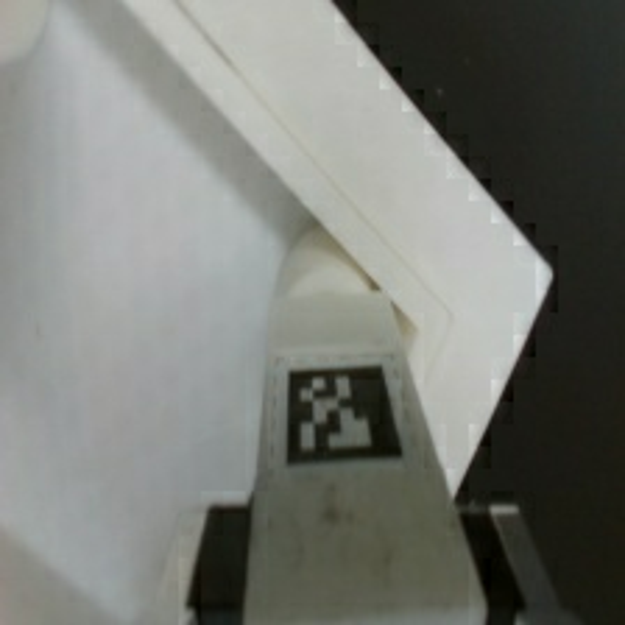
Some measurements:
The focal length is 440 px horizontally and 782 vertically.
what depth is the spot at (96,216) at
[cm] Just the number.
14.3
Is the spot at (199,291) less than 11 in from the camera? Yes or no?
yes
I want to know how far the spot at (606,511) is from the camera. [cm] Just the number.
17.1
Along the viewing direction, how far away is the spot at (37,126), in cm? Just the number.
13.7
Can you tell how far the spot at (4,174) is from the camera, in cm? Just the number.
14.0
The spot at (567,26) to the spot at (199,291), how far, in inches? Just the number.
5.0
